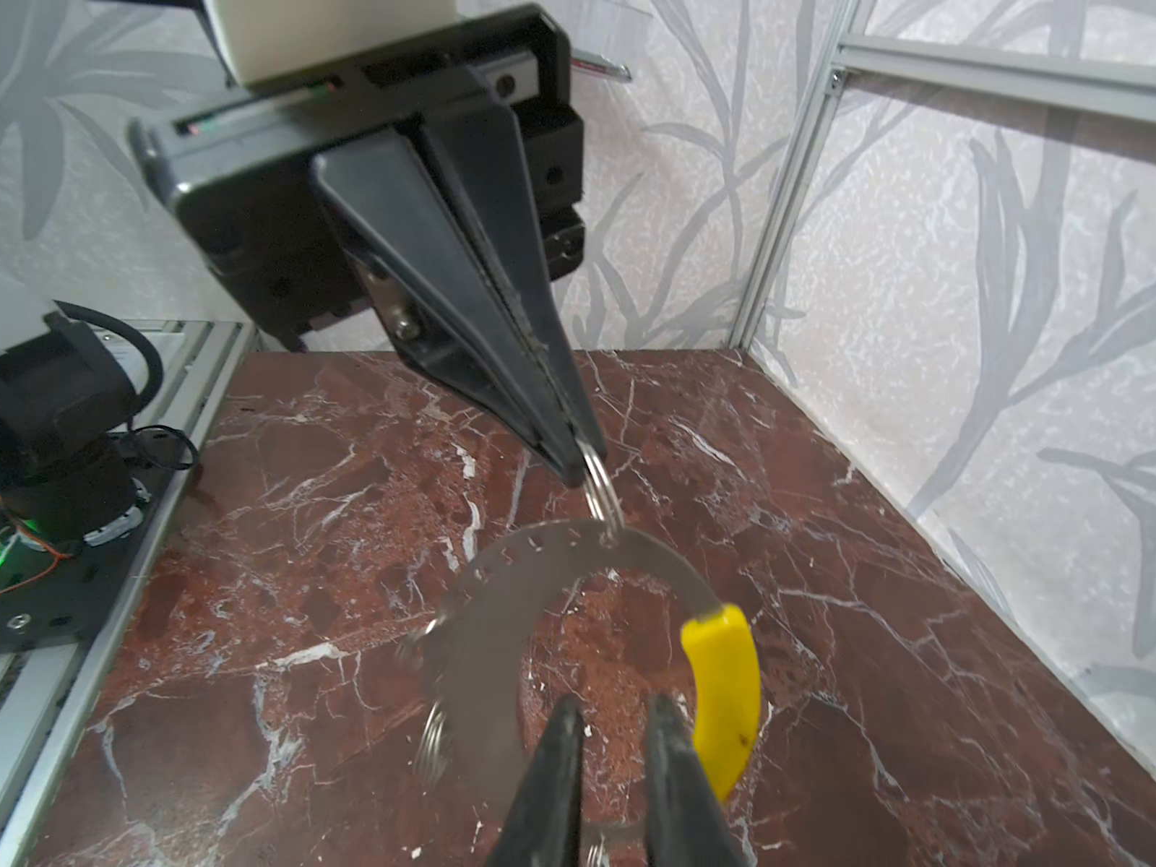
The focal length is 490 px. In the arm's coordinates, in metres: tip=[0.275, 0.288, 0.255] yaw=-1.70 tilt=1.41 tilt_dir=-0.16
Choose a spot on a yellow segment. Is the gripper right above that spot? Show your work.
Yellow segment: pixel (724, 691)
Spot straight below the gripper: below the picture
Offset right in the picture ≈ 0.035 m
Offset up in the picture ≈ 0.017 m
Picture right, in the arm's axes = (cos(yaw), sin(yaw)) = (cos(-1.70), sin(-1.70)) = (-0.129, -0.992)
Picture up, in the arm's axes = (-sin(yaw), cos(yaw)) = (0.992, -0.129)
Move = offset right · picture right + offset up · picture up = 0.035 · (-0.129, -0.992) + 0.017 · (0.992, -0.129) = (0.012, -0.037) m
New position = tip + move = (0.275, 0.288) + (0.012, -0.037) = (0.287, 0.251) m
Length of the move = √(0.012² + (-0.037)²) = 0.039 m
Lined up (within 0.02 m)? 0.039 ≥ 0.02, so no
